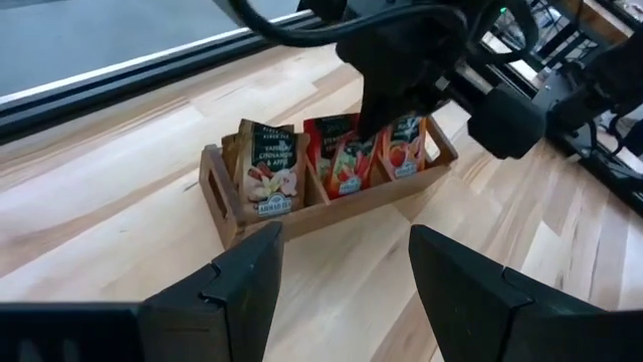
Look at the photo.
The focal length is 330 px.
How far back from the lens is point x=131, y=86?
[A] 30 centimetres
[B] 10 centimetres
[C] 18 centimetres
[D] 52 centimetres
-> A
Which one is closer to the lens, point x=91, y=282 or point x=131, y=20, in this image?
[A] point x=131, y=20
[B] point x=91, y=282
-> B
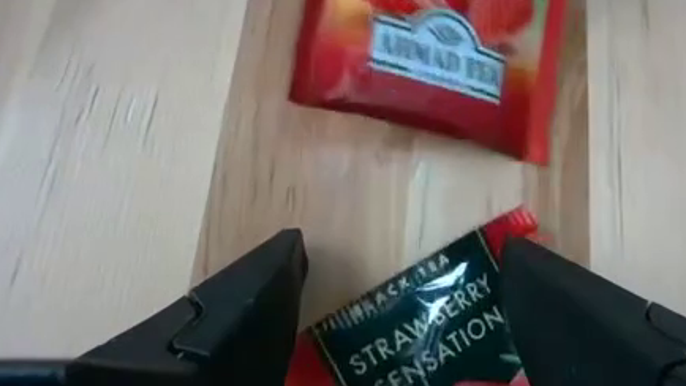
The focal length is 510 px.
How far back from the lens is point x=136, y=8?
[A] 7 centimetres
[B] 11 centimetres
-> B
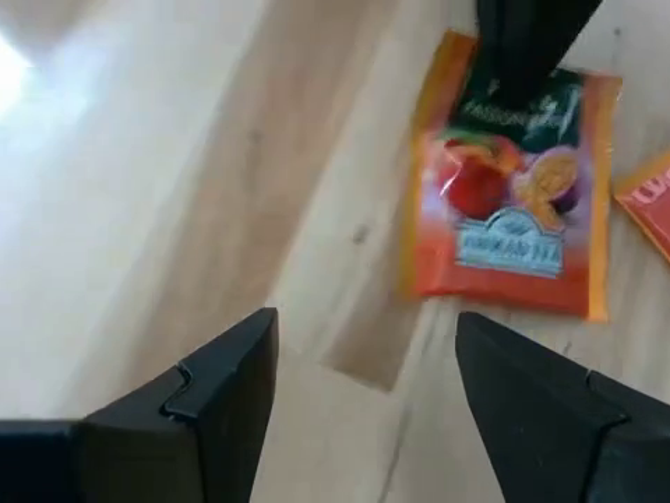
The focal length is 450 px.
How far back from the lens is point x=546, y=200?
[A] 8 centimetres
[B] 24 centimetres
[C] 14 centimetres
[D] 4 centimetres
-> C
